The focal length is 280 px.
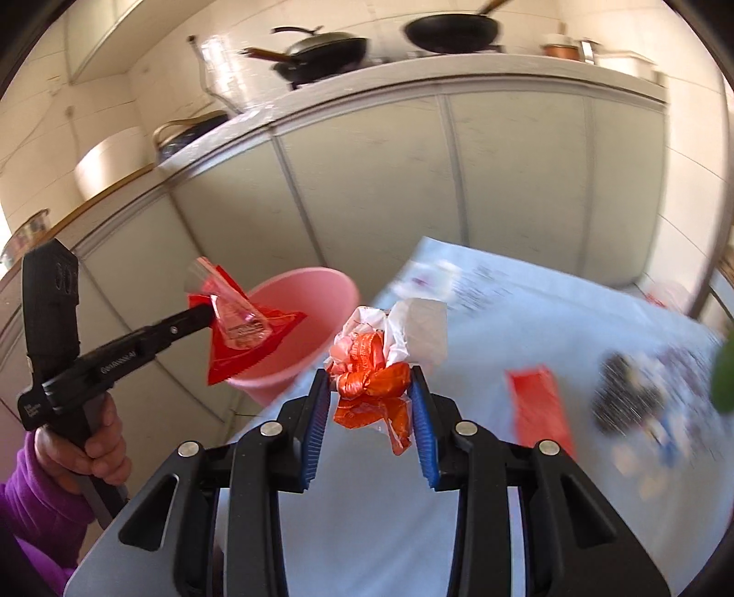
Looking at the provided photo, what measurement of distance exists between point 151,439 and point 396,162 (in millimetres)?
883

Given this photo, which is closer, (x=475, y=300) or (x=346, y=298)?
(x=475, y=300)

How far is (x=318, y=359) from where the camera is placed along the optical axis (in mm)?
287

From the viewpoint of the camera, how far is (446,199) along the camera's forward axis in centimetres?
63.6

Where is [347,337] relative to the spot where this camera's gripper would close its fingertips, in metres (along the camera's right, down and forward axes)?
(-0.011, -0.021, 0.002)

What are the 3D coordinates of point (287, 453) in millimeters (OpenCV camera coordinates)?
(-22, 42, 69)

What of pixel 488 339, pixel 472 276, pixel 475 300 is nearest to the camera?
pixel 488 339

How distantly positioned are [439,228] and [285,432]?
0.688 m

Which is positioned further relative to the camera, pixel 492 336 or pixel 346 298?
pixel 346 298

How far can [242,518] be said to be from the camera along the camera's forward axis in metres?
0.042

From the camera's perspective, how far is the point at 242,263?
0.801 meters

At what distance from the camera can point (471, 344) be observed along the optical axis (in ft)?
0.872

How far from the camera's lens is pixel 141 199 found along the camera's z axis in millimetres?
535

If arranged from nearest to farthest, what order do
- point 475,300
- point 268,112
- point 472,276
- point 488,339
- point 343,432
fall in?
1. point 343,432
2. point 488,339
3. point 475,300
4. point 472,276
5. point 268,112

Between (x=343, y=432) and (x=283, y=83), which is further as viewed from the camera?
(x=283, y=83)

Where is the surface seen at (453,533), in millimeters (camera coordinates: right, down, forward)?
(60, 163, 143)

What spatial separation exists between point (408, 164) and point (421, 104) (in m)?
0.147

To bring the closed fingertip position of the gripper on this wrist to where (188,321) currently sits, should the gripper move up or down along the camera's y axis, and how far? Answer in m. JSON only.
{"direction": "up", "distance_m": 0.023}

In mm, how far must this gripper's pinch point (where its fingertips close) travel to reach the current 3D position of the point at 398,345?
26

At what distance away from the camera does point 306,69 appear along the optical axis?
59.4cm

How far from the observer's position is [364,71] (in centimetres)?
44.1

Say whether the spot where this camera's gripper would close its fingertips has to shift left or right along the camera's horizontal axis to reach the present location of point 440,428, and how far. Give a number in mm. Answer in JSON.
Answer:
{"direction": "right", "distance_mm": 20}

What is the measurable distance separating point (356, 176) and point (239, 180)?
305 millimetres

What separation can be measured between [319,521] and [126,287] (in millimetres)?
663

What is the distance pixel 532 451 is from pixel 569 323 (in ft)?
0.786

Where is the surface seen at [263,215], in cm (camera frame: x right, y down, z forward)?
(-28.0, -23.6, 69.5)

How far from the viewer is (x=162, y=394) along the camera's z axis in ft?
1.801
